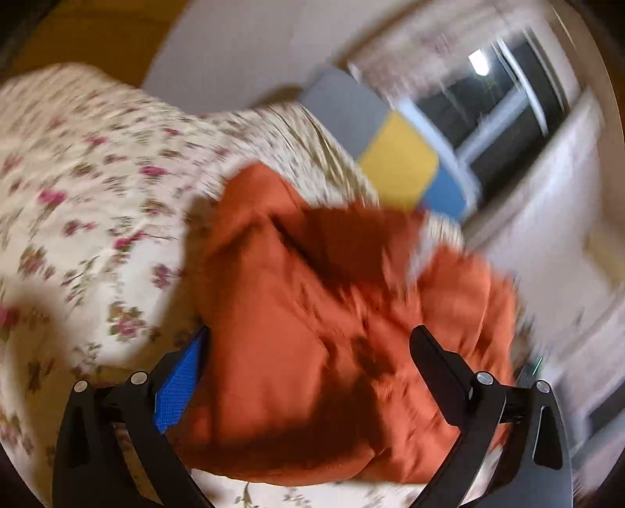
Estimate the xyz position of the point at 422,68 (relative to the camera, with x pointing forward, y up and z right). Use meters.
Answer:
(0.809, 0.952, 0.539)

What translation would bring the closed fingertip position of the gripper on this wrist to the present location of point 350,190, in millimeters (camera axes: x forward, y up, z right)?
(861, 341, 159)

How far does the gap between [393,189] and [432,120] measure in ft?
2.583

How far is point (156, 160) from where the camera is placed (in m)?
0.203

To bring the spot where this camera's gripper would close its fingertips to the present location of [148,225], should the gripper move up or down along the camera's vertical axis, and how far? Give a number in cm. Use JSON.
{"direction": "up", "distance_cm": 6.3}

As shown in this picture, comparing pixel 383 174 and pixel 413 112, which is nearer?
pixel 383 174

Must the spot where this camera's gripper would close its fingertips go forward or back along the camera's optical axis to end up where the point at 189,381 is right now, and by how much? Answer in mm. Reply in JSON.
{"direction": "back", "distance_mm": 51}

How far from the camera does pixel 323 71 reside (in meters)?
0.788

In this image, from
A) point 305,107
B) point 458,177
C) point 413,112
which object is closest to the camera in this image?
point 305,107

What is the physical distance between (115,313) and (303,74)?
134.3cm

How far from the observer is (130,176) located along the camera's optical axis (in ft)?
0.551

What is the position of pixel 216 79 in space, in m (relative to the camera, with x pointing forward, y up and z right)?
(0.973, 1.004, -0.529)

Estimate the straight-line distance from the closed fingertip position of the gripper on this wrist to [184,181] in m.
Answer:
0.194

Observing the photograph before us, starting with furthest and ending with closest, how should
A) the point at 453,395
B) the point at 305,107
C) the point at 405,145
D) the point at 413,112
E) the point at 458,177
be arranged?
the point at 458,177, the point at 413,112, the point at 405,145, the point at 305,107, the point at 453,395

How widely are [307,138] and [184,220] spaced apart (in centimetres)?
83.8

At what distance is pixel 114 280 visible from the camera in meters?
0.112

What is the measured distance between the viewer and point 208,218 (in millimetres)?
204

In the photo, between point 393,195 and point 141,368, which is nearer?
point 141,368

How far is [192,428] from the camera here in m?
0.086

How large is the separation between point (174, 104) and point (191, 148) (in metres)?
1.297

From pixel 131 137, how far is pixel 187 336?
0.245 meters

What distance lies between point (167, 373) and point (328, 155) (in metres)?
0.984

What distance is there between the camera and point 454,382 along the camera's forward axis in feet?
0.218

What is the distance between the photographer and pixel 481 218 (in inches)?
56.46

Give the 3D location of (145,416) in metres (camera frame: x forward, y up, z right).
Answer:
(0.045, -0.043, -0.047)

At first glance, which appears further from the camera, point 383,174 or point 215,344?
point 383,174

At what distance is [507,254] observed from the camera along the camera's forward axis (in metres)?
1.742
